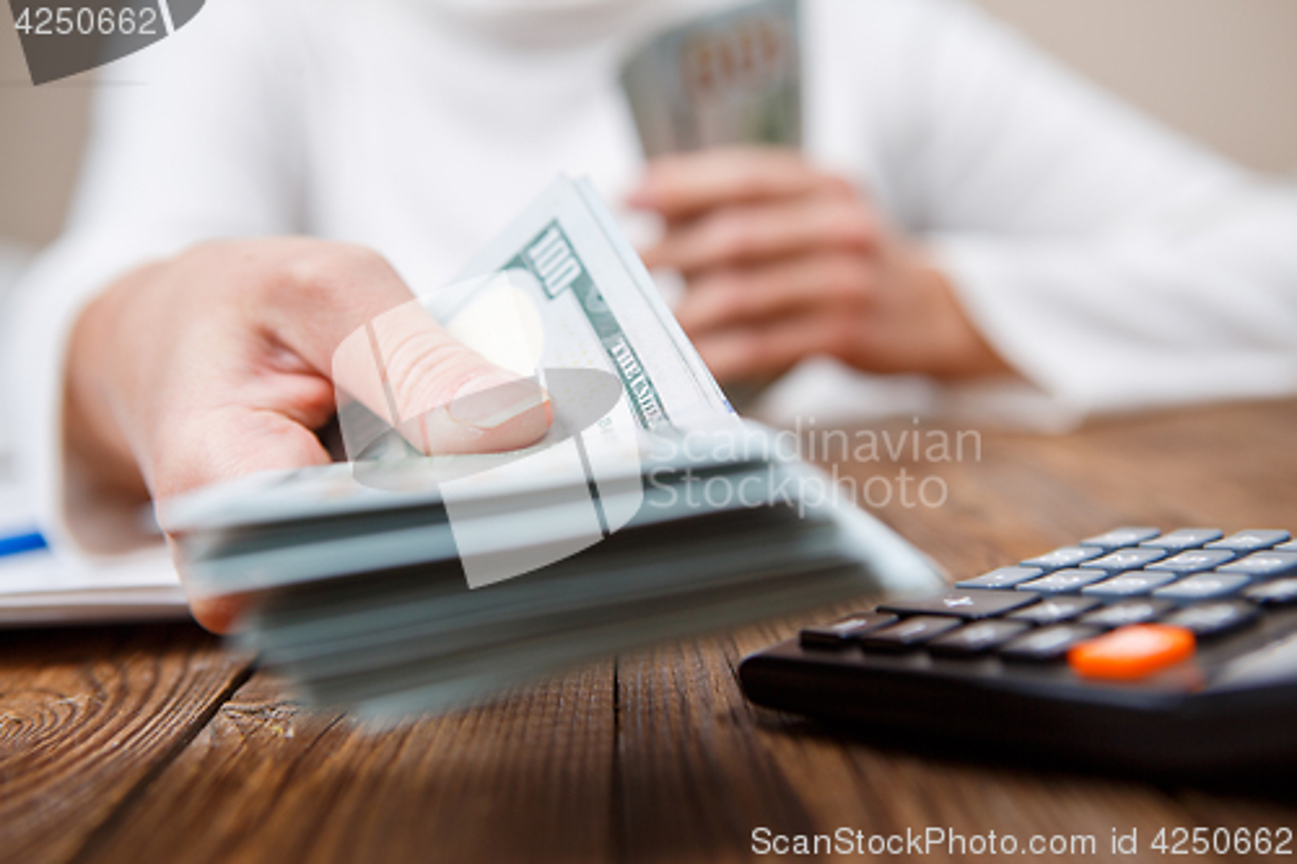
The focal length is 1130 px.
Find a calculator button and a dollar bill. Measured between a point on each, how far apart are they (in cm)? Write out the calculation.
Calculator button: at (961, 603), depth ≈ 13.8 cm
Dollar bill: at (538, 512), depth ≈ 13.2 cm
Gap across the image ≈ 5.2 cm
Depth gap = 13.8 − 13.2 = 0.6 cm
Distance = √(gap across the image² + depth gap²) = √(5.2² + 0.6²) = 5.2 cm
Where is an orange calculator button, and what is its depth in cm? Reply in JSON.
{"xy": [1132, 652], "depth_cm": 11.1}
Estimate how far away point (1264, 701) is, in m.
0.104
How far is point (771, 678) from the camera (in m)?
0.131
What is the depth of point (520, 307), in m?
0.162
